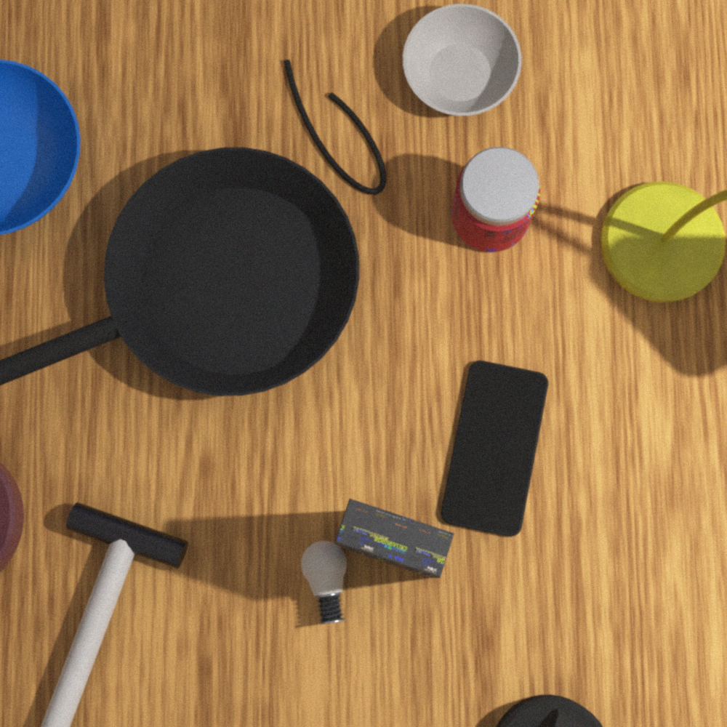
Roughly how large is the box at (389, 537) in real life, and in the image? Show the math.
Real span: about 8.8 cm
Edges: (341, 521), (446, 556)
Span in the image = sqrt((446 - 341)^2 + (556 - 521)^2) = 111 px
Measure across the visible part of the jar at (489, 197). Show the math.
Real span: about 7.4 cm
Edges: (456, 186), (533, 212)
Span in the image = sqrt((533 - 456)^2 + (212 - 186)^2) = 81 px
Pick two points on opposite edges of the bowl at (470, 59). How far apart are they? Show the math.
Real span: about 11.4 cm
Edges: (403, 59), (520, 59)
Span in the image = 520 - 403 = 117 px
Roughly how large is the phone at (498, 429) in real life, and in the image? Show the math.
Real span: about 15.7 cm
Edges: (479, 530), (511, 366)
Span in the image = sqrt((511 - 479)^2 + (530 - 366)^2) = 167 px
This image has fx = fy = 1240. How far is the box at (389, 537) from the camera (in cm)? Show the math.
Depth = focal length * real span / span in the image = 1240 * 8.8 / 111 = 98.3 cm
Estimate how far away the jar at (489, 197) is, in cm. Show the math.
Depth = focal length * real span / span in the image = 1240 * 7.4 / 81 = 113.3 cm
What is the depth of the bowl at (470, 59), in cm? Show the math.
Depth = focal length * real span / span in the image = 1240 * 11.4 / 117 = 120.8 cm
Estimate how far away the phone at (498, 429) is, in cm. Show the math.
Depth = focal length * real span / span in the image = 1240 * 15.7 / 167 = 116.6 cm
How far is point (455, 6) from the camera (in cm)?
121.3
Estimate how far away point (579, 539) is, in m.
1.158
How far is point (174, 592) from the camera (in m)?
1.155
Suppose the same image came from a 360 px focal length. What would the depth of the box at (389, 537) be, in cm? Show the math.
Depth = focal length * real span / span in the image = 360 * 8.8 / 111 = 28.5 cm
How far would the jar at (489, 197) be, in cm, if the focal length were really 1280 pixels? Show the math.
Depth = focal length * real span / span in the image = 1280 * 7.4 / 81 = 116.9 cm
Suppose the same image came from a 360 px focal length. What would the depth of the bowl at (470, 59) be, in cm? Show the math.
Depth = focal length * real span / span in the image = 360 * 11.4 / 117 = 35.1 cm
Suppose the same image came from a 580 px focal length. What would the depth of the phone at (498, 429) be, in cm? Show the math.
Depth = focal length * real span / span in the image = 580 * 15.7 / 167 = 54.5 cm
